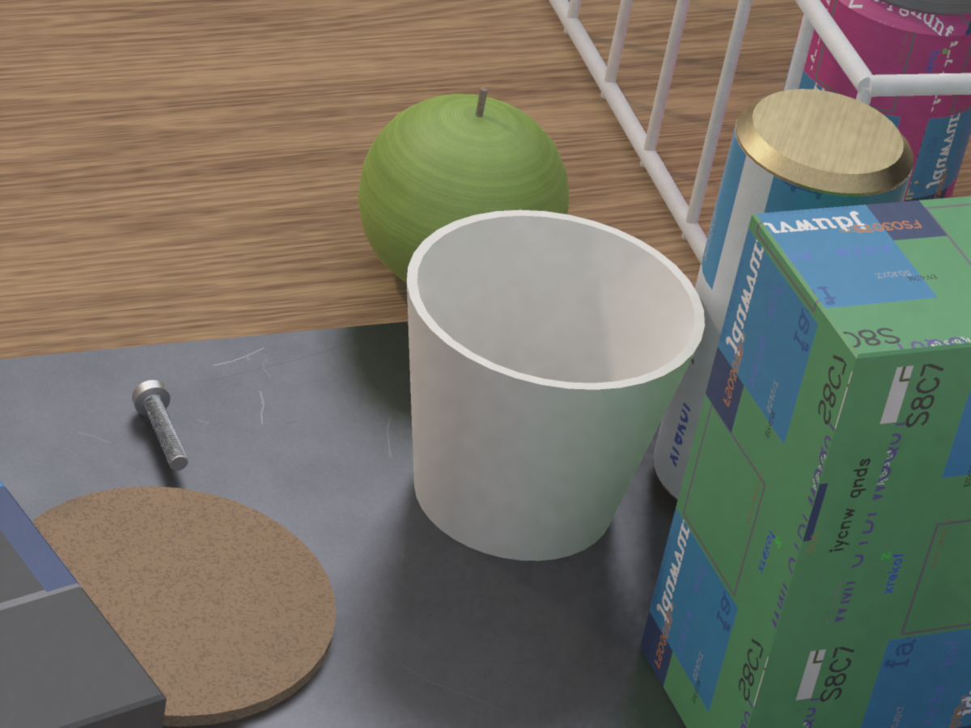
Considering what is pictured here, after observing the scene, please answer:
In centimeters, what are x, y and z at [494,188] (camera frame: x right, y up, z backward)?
(0.3, 5.7, -96.2)

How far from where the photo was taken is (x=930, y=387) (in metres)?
0.756

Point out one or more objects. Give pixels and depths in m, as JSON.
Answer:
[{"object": "bolt", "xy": [154, 408], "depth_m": 0.918}, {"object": "coaster", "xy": [199, 595], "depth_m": 0.859}]

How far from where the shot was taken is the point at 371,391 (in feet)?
3.137

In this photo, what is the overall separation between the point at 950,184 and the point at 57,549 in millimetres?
356

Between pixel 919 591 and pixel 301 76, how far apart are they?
0.389 meters

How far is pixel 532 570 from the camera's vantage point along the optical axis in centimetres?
89.8

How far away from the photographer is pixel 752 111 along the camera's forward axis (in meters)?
0.871

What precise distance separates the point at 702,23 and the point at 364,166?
0.798ft

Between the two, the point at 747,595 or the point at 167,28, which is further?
the point at 167,28

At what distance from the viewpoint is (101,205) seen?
1.015m

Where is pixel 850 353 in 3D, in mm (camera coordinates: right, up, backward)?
(91, 3, -743)

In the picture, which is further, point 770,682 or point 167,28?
point 167,28

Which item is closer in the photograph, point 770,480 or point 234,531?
point 770,480

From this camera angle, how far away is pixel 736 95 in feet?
3.749

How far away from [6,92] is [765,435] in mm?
384

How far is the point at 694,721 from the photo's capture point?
33.34 inches

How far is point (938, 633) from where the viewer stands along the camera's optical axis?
2.690 ft
